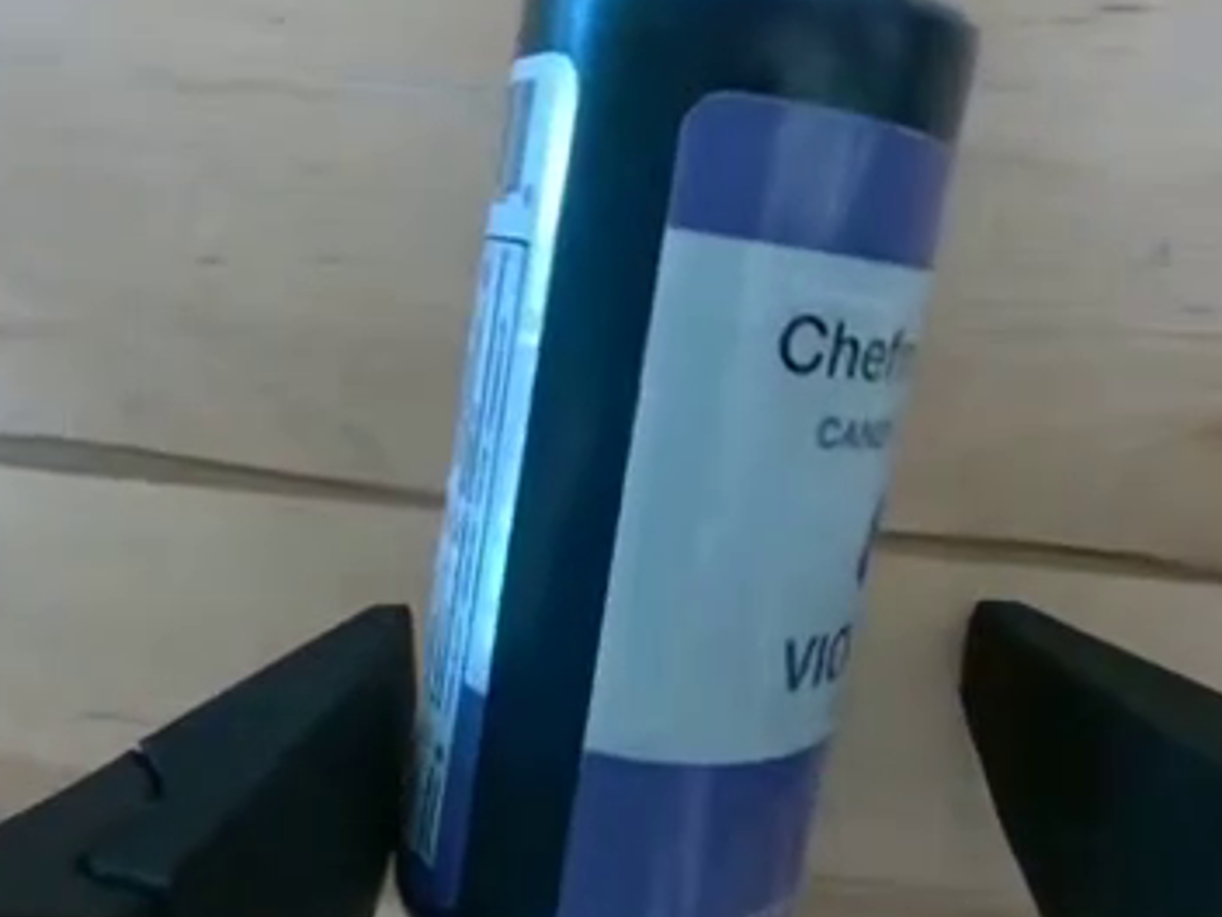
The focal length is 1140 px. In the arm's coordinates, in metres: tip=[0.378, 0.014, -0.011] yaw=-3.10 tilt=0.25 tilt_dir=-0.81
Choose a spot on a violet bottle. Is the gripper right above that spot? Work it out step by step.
Violet bottle: pixel (689, 512)
Where the gripper would land: (719, 657)
Offset right in the image ≈ 0.001 m
Offset up in the image ≈ 0.022 m
Image right, in the arm's axes = (cos(yaw), sin(yaw)) = (cos(-3.10), sin(-3.10)) = (-0.999, -0.042)
Image up, in the arm's axes = (-sin(yaw), cos(yaw)) = (0.042, -0.999)
Move = offset right × image right + offset up × image up = 0.001 × (-0.999, -0.042) + 0.022 × (0.042, -0.999) = (0.000, -0.022) m
New position = tip + move = (0.378, 0.014) + (0.000, -0.022) = (0.378, -0.008) m
Distance to move = √(0.000² + (-0.022)²) = 0.022 m
Lined up (within 0.02 m)? 0.022 ≥ 0.02, so no
